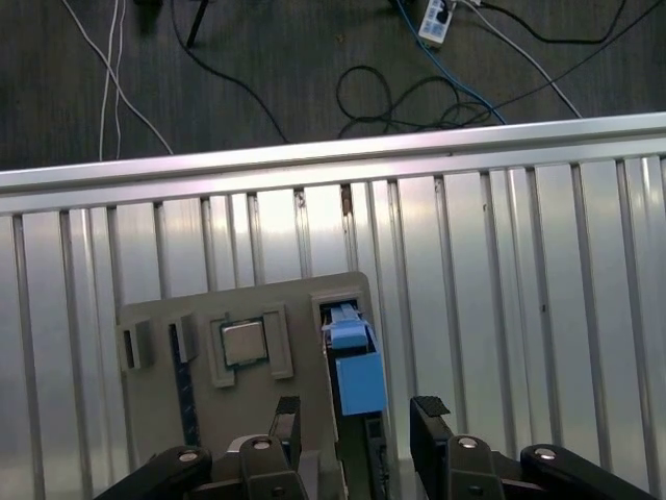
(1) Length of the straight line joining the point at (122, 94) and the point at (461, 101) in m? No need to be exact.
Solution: Just about 1.00 m.
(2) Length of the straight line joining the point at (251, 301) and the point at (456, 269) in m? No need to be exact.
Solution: Just about 0.17 m.
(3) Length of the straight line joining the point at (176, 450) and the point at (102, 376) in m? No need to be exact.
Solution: Just about 0.29 m.
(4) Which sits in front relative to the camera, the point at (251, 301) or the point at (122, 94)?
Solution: The nearer one is the point at (251, 301).
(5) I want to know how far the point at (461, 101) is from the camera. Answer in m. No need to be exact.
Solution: Estimated at 1.21 m.
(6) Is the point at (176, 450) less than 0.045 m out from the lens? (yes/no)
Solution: no
